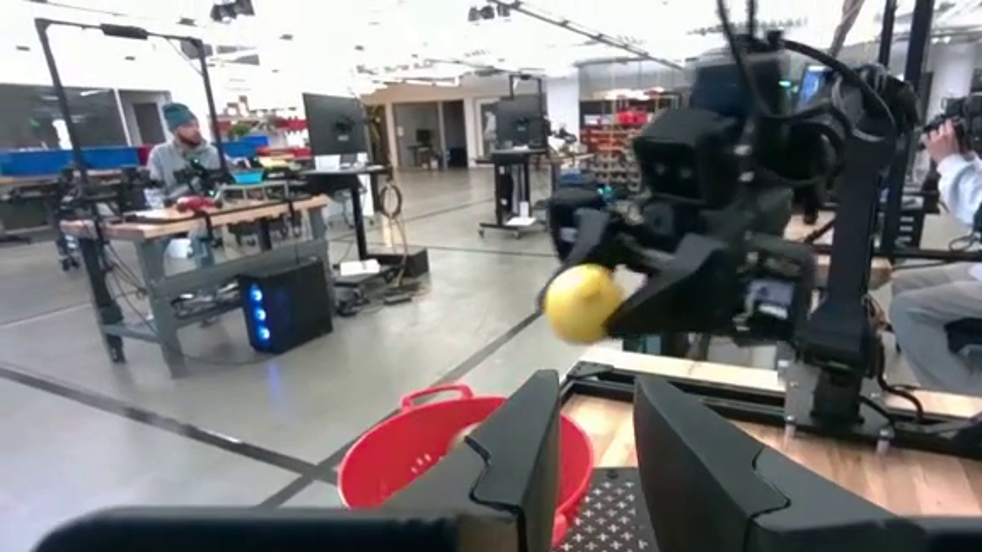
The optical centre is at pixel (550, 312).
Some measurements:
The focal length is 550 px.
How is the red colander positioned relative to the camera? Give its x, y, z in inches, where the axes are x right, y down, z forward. (-4.0, 3.7, 14.7)
